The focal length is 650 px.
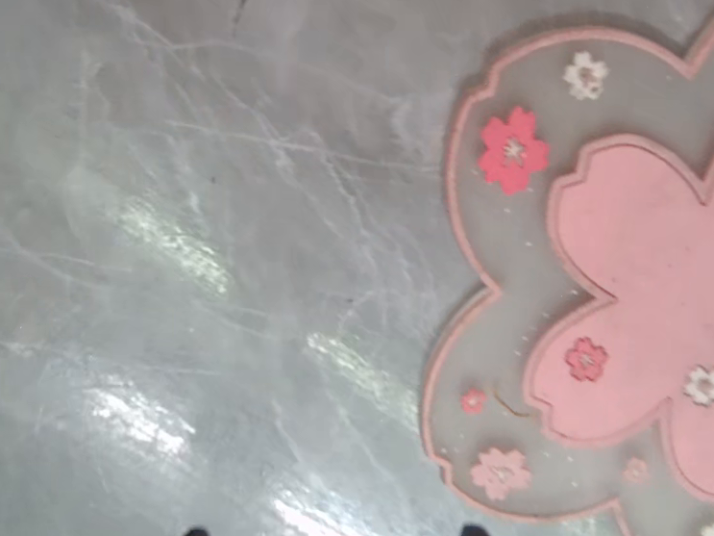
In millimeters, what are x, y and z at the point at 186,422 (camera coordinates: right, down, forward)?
(-45, 37, 174)

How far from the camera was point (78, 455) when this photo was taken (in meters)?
0.176

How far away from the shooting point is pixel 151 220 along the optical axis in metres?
0.157

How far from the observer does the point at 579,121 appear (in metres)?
0.154

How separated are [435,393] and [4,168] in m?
0.120

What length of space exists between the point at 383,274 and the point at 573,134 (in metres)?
0.056

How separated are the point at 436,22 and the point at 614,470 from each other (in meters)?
0.120

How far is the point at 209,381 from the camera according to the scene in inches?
6.72

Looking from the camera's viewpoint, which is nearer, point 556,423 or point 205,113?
point 205,113

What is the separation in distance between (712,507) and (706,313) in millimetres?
53

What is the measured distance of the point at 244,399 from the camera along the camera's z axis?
0.173 metres

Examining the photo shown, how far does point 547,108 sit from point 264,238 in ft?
0.244

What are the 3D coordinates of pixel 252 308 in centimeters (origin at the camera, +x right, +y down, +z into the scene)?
(-2.7, 0.9, 16.5)

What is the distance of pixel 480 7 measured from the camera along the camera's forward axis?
145 mm

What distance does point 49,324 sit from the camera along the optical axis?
6.47 inches

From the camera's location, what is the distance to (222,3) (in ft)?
0.468

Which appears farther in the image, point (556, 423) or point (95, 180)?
point (556, 423)

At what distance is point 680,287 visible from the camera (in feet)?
0.547

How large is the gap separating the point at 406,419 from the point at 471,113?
76 mm

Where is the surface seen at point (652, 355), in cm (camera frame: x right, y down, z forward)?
(7.5, 2.0, 17.2)
